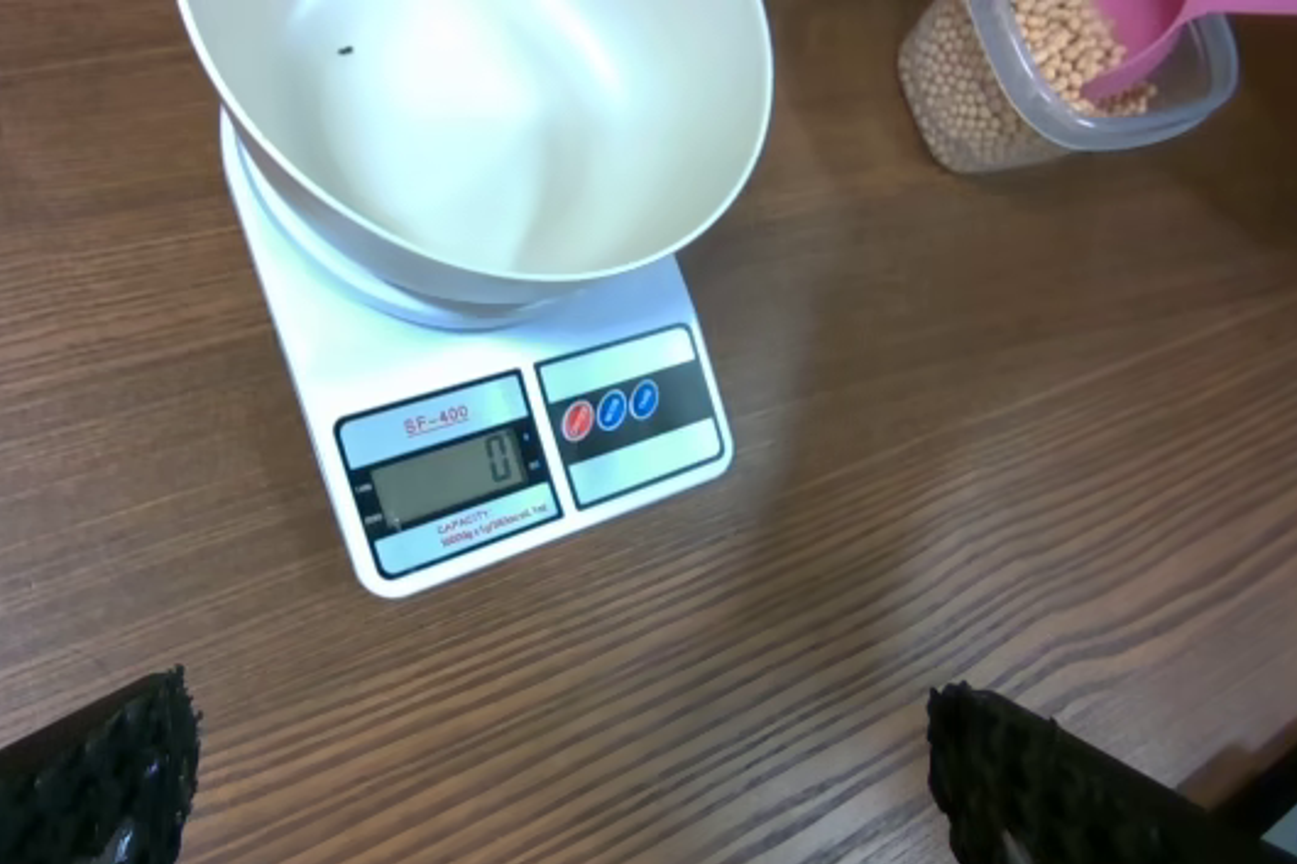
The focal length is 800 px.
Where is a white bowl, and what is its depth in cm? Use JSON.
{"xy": [507, 143], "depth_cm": 27.7}
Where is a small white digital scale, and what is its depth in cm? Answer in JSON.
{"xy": [512, 427], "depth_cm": 27.9}
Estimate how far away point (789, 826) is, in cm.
31.2
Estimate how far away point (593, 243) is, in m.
0.269
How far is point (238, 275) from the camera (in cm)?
27.4
